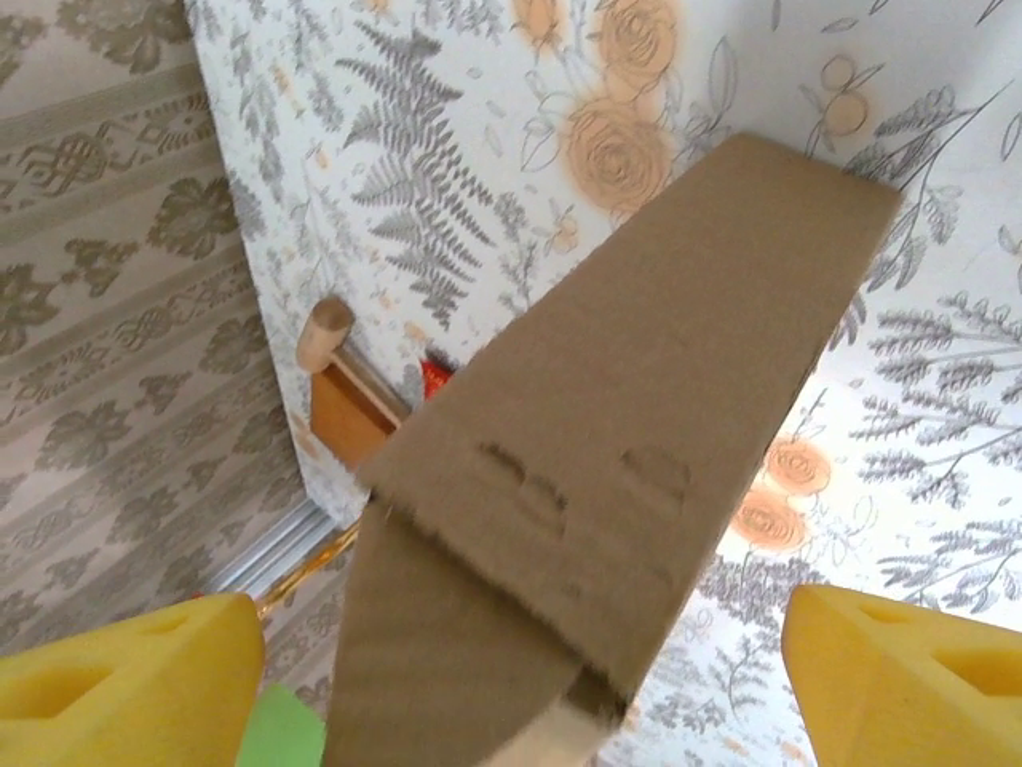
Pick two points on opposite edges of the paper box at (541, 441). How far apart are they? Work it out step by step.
Physical size ~ 5.2 cm
Edge pixels: (444, 388), (719, 538)
Size in the image = sqrt((719 - 444)**2 + (538 - 388)**2) = 313 px
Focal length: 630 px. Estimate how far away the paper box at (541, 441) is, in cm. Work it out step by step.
Depth = focal length * physical size / size in the image = 630 * 5.2 / 313 = 10.5 cm
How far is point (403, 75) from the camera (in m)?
0.266
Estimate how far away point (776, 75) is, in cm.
17.5
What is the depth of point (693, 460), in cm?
10.6
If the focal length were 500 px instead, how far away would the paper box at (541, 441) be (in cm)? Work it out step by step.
Depth = focal length * physical size / size in the image = 500 * 5.2 / 313 = 8.3 cm
